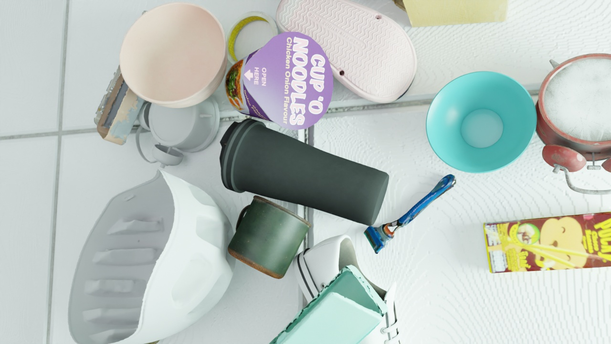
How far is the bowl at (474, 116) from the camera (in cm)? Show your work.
Edge pixels: (425, 121), (536, 121)
Physical size across the line of sight: about 13.5 cm
Size in pixels = 536 - 425 = 111 px
Focal length: about 440 px
Distance = focal length * physical size / size in pixels = 440 * 13.5 / 111 = 53.5 cm
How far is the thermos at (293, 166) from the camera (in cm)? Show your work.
Edge pixels: (221, 147), (385, 195)
Physical size across the line of sight: about 23.2 cm
Size in pixels = sqrt((385 - 221)^2 + (195 - 147)^2) = 171 px
Distance = focal length * physical size / size in pixels = 440 * 23.2 / 171 = 59.7 cm
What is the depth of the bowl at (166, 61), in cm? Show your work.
Edge pixels: (119, 55), (227, 55)
Physical size across the line of sight: about 15.4 cm
Size in pixels = 227 - 119 = 108 px
Distance = focal length * physical size / size in pixels = 440 * 15.4 / 108 = 62.7 cm
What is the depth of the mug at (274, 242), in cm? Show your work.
Edge pixels: (237, 221), (296, 253)
Physical size across the line of sight: about 8.9 cm
Size in pixels = sqrt((296 - 237)^2 + (253 - 221)^2) = 67 px
Distance = focal length * physical size / size in pixels = 440 * 8.9 / 67 = 58.4 cm
